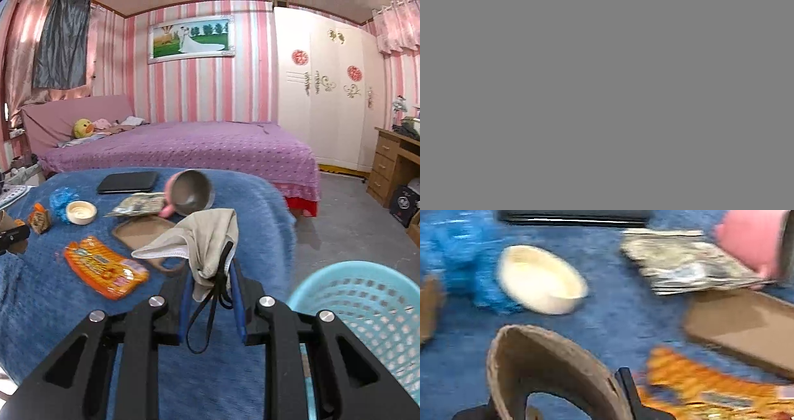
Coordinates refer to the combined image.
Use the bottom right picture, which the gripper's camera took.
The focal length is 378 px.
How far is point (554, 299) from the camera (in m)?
0.247
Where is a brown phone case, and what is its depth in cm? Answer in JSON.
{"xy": [777, 338], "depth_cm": 25.0}
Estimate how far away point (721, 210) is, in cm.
41.6
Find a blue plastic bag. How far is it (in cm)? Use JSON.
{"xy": [460, 253], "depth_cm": 24.1}
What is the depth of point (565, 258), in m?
0.319
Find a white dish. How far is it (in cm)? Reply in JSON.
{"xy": [542, 278], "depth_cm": 25.9}
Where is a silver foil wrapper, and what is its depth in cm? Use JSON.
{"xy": [685, 265], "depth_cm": 28.3}
